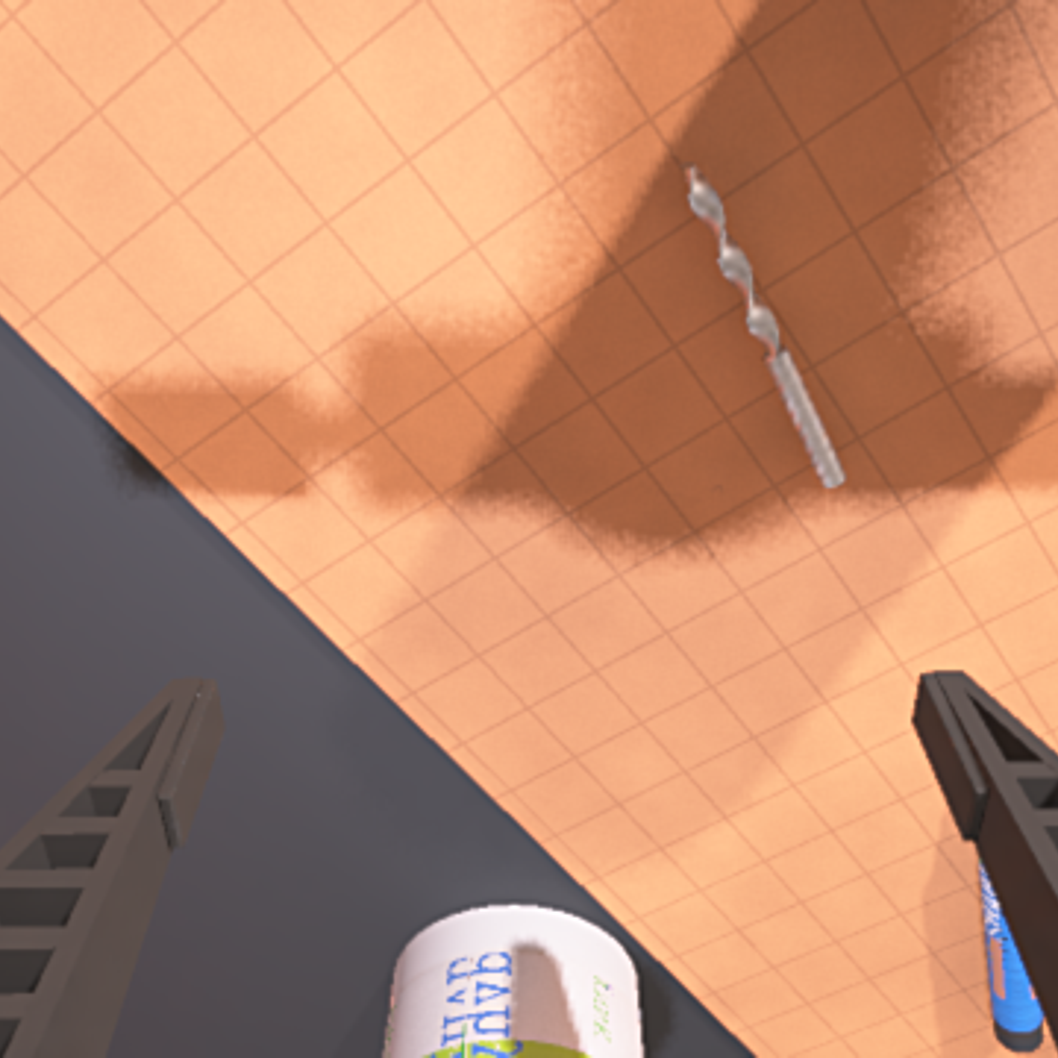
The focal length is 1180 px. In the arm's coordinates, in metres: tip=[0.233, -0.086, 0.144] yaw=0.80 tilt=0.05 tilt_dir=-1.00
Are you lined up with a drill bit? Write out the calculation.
Drill bit: at (765, 333)
Where the gripper would land: (561, 483)
Gap right in the picture ~ 0.039 m
Gap up in the picture ~ 0.035 m
Picture right, in the arm's axes = (cos(yaw), sin(yaw)) = (cos(0.80), sin(0.80)) = (0.697, 0.717)
Picture up, in the arm's axes = (-sin(yaw), cos(yaw)) = (-0.717, 0.697)
Move = gap right * picture right + gap up * picture up = 0.039 * (0.697, 0.717) + 0.035 * (-0.717, 0.697) = (0.002, 0.052) m
Goal = tip + move = (0.233, -0.086) + (0.002, 0.052) = (0.235, -0.034) m
Distance to move = sqrt(0.002**2 + 0.052**2) = 0.052 m
Lined up (within 0.02 m)? 0.052 >= 0.02, so no
